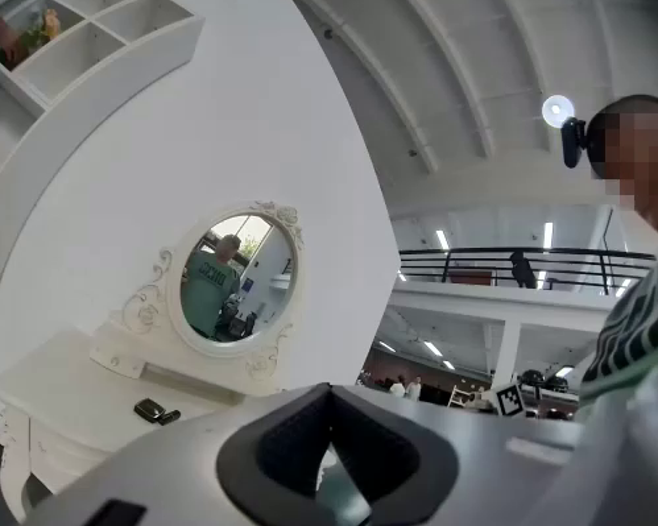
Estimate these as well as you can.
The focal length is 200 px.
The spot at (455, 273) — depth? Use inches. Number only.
130.4

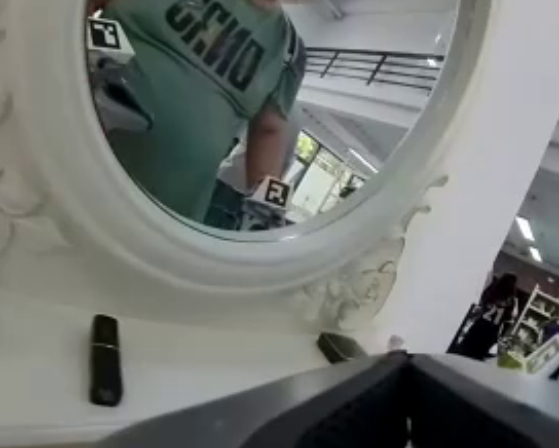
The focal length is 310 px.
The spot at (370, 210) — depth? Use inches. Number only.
16.3

